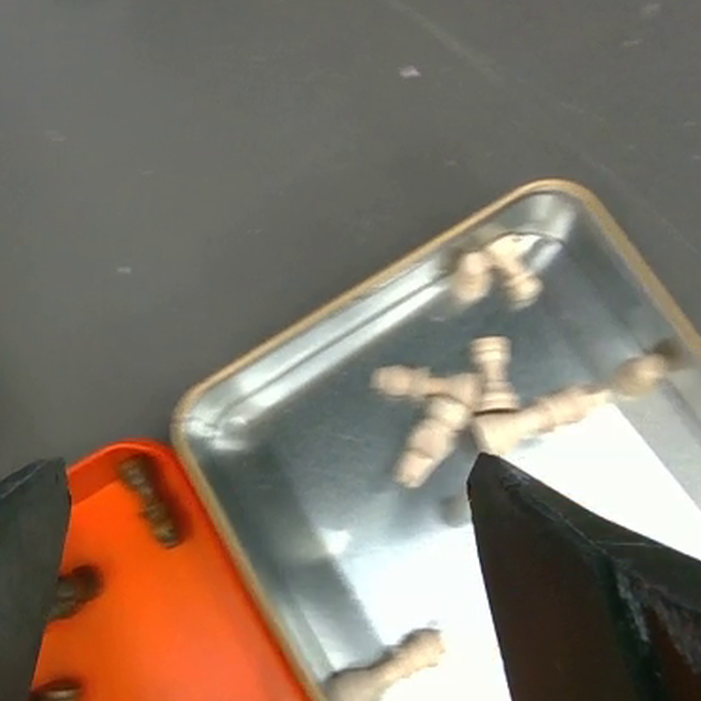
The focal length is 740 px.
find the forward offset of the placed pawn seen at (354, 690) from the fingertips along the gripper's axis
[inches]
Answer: 0.4 in
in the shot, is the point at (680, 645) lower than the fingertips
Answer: yes
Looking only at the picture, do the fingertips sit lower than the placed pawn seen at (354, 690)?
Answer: no
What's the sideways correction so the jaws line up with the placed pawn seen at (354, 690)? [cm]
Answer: 3.5 cm to the right
